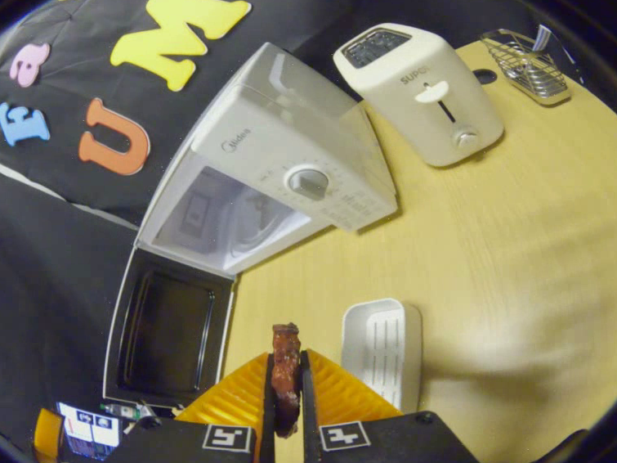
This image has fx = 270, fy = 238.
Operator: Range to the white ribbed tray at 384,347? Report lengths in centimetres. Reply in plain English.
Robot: It's roughly 23.8 cm from the lens.
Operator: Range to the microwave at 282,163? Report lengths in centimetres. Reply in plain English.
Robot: It's roughly 23.4 cm from the lens.
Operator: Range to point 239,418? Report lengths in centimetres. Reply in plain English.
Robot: It's roughly 6.7 cm from the lens.
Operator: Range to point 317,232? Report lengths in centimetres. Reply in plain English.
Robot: It's roughly 43.1 cm from the lens.
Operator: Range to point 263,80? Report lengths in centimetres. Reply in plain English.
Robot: It's roughly 20.5 cm from the lens.
